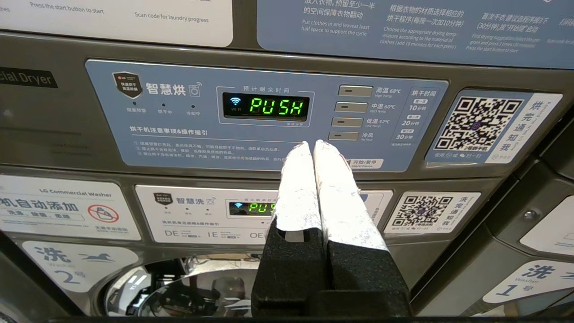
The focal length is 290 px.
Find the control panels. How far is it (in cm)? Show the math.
Pixel: (264, 116)
Opposite edges: (104, 111), (424, 131)
Apparent span = sqrt((424 - 104)^2 + (131 - 111)^2) = 321 px
Physical span ≈ 28.2 cm
Distance from the camera = focal length * physical span / apparent span = 290 * 28.2 / 321 = 25.5 cm
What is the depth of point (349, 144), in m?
0.28
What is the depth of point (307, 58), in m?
0.21
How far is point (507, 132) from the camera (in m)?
0.29
